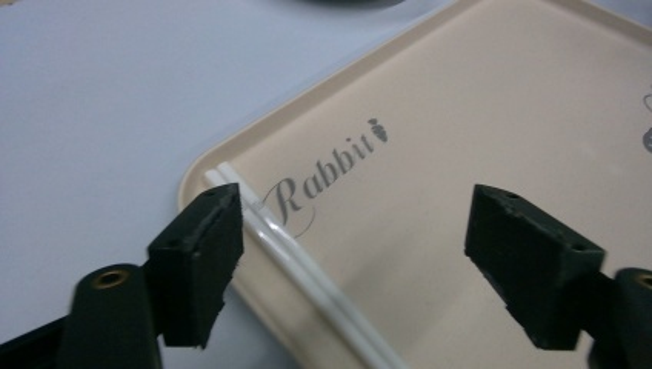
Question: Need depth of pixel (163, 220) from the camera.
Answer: 7.1 inches

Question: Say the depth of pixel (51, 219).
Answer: 7.0 inches

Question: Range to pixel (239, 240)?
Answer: 3.7 inches

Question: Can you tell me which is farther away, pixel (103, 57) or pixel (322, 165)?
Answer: Pixel (103, 57)

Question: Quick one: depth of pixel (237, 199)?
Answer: 3.7 inches

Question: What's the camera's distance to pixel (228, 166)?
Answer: 7.7 inches

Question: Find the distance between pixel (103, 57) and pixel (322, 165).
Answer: 7.5 inches

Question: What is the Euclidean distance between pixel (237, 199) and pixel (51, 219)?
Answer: 5.9 inches

